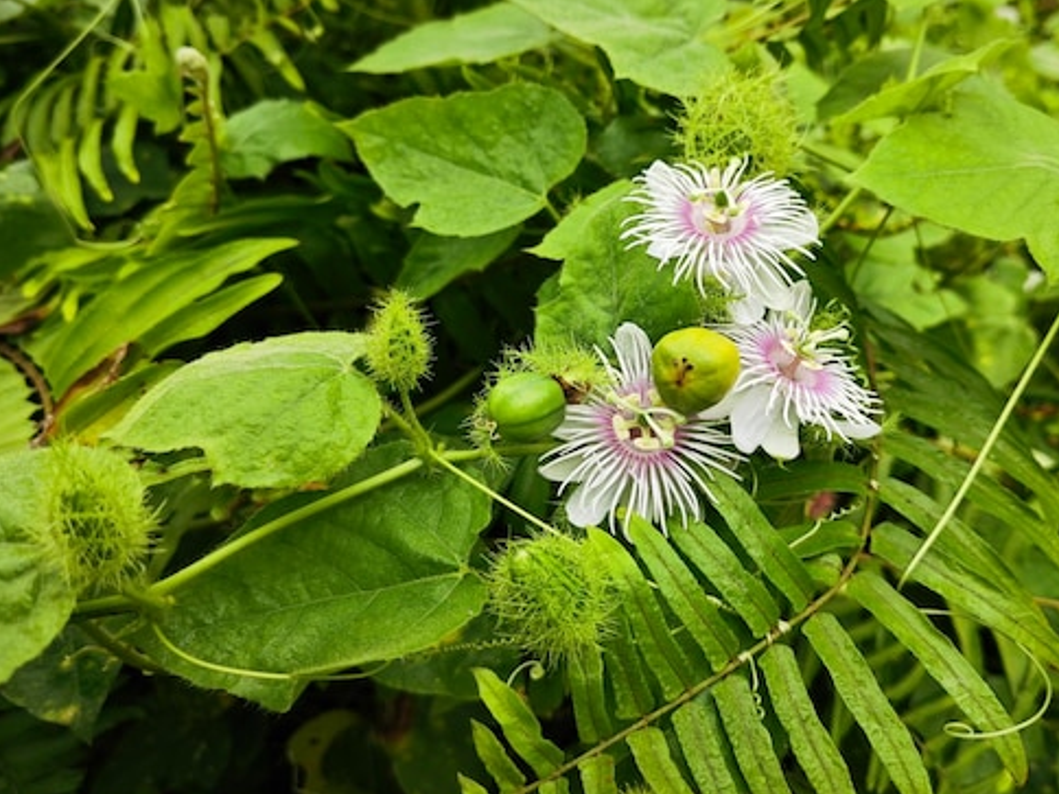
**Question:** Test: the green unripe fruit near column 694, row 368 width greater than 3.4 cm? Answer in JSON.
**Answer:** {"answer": false}

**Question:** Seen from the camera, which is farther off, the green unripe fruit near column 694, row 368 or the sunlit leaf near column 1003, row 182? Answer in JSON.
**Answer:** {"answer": "sunlit leaf"}

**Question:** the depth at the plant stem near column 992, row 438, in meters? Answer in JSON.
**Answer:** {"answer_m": 0.352}

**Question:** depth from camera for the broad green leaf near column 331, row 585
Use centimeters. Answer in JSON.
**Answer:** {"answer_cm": 31.6}

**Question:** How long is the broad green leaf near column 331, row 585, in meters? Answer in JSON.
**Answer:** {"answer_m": 0.085}

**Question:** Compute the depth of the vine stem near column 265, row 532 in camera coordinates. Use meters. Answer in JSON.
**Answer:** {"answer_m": 0.315}

